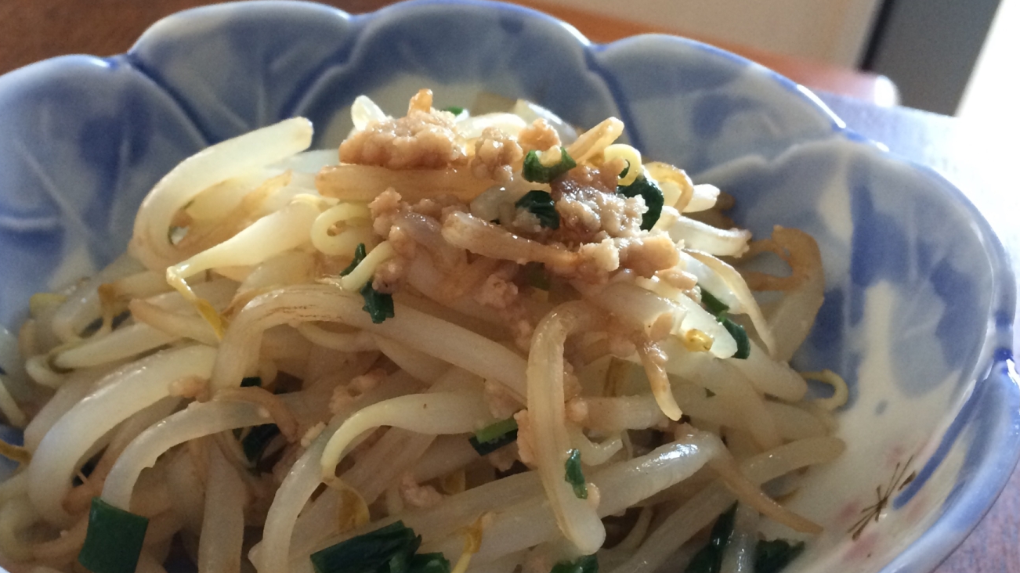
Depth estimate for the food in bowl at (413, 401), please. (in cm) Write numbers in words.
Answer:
Twenty centimetres
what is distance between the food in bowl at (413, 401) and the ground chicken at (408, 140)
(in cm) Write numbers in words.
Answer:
Three centimetres
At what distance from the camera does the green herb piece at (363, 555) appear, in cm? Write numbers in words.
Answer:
Nineteen centimetres
